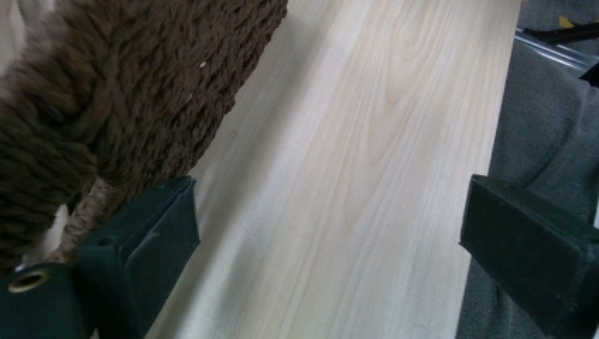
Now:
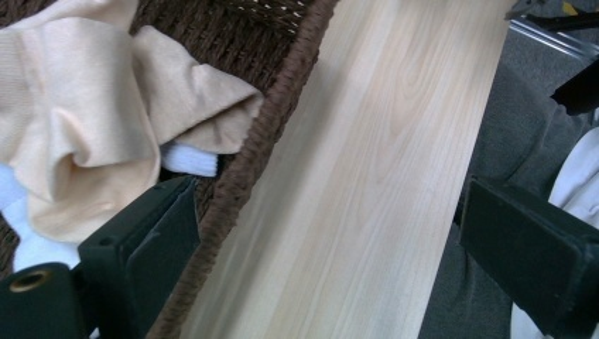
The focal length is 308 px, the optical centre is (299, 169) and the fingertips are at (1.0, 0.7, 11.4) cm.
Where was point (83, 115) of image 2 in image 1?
out of view
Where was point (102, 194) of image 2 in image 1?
out of view
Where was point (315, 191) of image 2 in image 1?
[284, 177]
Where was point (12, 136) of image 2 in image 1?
out of view
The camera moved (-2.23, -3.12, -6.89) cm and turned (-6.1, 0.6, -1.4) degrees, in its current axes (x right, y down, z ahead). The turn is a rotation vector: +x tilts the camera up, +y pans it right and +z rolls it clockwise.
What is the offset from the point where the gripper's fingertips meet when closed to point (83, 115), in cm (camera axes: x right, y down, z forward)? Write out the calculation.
In image 1: out of view, so can't triangulate
Estimated depth ≈ 16.4 cm
Right of the camera ≈ -11.7 cm
Down from the camera ≈ -3.0 cm
Offset = (right, down, depth) - fingertips = (-11.7, -3.0, 16.4) - (1.0, 0.7, 11.4) = (-12.7, -3.7, 5.0) cm
If I closed now, would that point be between the fingertips? no
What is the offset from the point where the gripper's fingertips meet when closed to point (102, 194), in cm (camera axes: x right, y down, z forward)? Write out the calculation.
In image 1: out of view, so can't triangulate
Estimated depth ≈ 19.1 cm
Right of the camera ≈ -12.4 cm
Down from the camera ≈ 1.5 cm
Offset = (right, down, depth) - fingertips = (-12.4, 1.5, 19.1) - (1.0, 0.7, 11.4) = (-13.4, 0.8, 7.7) cm
If I closed now, would that point be between the fingertips? no
